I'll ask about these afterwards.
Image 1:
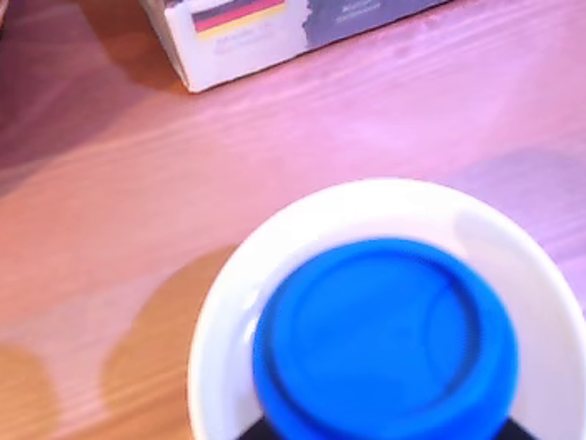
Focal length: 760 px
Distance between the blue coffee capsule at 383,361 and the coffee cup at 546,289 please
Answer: 7.5 centimeters
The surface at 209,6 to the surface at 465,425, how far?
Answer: 14.6 centimeters
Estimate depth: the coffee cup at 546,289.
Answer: 15.8 centimeters
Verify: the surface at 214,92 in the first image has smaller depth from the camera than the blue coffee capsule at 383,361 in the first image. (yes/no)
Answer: no
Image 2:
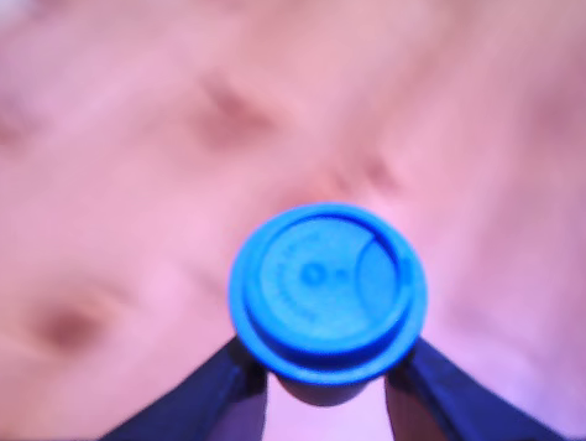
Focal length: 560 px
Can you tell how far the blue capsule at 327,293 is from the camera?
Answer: 9.5 centimeters
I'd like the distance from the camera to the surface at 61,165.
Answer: 27.6 centimeters
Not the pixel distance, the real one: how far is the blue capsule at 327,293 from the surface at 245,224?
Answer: 14.9 centimeters
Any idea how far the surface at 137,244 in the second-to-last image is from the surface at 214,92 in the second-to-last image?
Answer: 5.6 centimeters
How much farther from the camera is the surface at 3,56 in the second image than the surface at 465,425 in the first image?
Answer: 24.9 centimeters
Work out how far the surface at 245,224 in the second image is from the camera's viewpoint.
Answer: 24.1 centimeters
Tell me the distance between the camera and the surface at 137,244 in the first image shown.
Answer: 23.8 centimeters
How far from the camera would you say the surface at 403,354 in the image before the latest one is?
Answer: 9.7 centimeters
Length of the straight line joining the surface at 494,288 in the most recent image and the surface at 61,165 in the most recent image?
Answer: 20.6 centimeters
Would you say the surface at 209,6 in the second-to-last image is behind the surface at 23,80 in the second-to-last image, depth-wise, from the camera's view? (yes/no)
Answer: no
